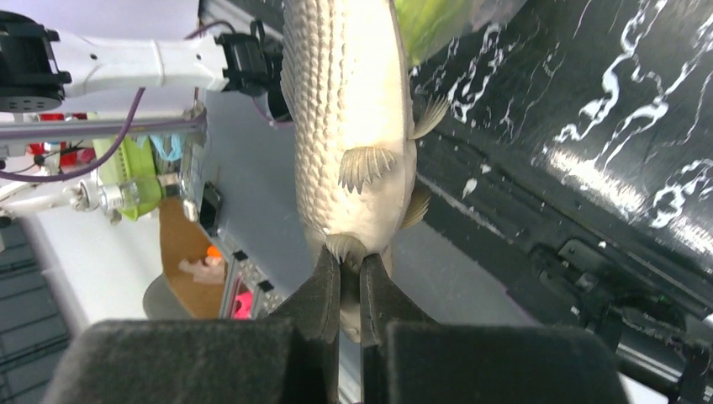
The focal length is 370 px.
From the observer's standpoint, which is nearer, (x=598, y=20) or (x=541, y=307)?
(x=598, y=20)

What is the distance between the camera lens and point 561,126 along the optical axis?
15.39 inches

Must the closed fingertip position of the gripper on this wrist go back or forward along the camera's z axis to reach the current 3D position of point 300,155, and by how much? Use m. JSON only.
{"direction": "back", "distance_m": 0.020}

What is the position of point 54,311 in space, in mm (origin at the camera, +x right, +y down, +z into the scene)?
(-1740, 608, 2070)

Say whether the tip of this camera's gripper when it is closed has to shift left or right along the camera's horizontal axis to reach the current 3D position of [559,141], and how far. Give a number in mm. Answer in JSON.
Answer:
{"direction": "right", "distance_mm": 223}

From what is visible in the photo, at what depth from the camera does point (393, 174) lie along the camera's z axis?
0.376ft

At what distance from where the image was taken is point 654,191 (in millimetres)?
350

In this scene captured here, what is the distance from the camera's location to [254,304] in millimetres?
877

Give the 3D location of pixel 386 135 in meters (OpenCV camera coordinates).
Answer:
(0.009, -0.021, 0.110)

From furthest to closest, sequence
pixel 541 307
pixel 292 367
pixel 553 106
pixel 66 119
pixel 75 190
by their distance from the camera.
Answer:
pixel 75 190, pixel 66 119, pixel 541 307, pixel 553 106, pixel 292 367

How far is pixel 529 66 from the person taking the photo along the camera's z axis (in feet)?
1.307

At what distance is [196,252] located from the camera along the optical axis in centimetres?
143.3

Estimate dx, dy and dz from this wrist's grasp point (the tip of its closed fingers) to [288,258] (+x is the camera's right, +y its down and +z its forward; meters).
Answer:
(-0.144, 0.094, 0.629)

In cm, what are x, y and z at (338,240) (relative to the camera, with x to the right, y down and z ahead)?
(-0.7, 1.2, 12.7)

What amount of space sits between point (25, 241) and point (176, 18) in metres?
2.487

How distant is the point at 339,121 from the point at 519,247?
1.318ft

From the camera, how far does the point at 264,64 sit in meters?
0.551

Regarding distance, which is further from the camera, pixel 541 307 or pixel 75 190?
pixel 75 190

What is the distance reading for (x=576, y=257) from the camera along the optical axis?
1.325 ft

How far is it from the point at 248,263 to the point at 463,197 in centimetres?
59.6

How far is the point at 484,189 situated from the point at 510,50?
165 mm

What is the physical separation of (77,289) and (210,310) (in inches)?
59.90

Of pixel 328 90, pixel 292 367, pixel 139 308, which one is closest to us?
pixel 292 367

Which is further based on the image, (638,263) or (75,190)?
(75,190)

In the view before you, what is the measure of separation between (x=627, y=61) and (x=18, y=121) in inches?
34.14

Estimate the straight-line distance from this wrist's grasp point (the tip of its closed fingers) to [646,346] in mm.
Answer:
258

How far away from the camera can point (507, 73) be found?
41.4 centimetres
